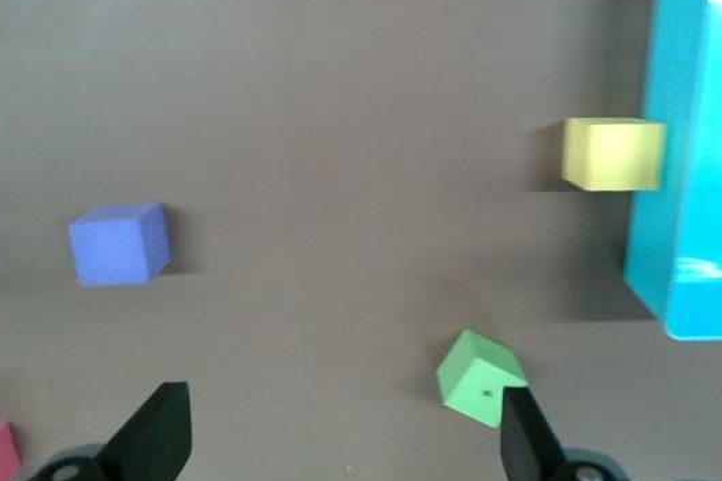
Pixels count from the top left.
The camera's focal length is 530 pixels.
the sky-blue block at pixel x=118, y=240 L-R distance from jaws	8.8 inches to the left.
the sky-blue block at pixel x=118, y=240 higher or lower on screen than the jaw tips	Higher.
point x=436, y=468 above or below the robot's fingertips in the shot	Below.
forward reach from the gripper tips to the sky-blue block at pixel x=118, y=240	12.2 inches.
